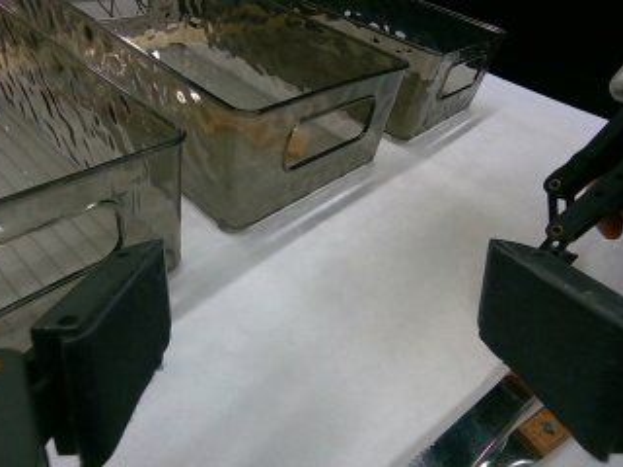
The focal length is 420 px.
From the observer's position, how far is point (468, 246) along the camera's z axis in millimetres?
277

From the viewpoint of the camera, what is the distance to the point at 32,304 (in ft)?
0.493

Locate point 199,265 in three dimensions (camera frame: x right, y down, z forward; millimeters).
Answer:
(-59, 17, 219)

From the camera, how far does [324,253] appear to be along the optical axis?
0.245 metres

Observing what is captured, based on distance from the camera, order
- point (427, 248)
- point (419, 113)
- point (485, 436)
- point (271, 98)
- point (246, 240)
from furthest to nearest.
point (271, 98) > point (419, 113) > point (427, 248) > point (246, 240) > point (485, 436)

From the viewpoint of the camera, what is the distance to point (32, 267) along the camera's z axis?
193mm

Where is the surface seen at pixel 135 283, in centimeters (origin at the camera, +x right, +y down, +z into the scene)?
(-3.3, 0.9, 7.8)

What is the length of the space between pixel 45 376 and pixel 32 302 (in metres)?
0.107

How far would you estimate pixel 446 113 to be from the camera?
0.402m

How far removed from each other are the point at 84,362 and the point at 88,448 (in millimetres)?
16

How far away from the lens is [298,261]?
23.6 cm

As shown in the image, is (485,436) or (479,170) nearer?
(485,436)

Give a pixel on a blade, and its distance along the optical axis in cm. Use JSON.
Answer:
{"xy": [474, 429], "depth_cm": 17.3}

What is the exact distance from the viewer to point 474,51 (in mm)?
366

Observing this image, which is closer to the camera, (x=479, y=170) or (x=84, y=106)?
(x=84, y=106)

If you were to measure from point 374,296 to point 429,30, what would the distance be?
1.101ft

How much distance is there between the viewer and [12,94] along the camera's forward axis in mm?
277

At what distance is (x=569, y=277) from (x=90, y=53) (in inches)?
11.21
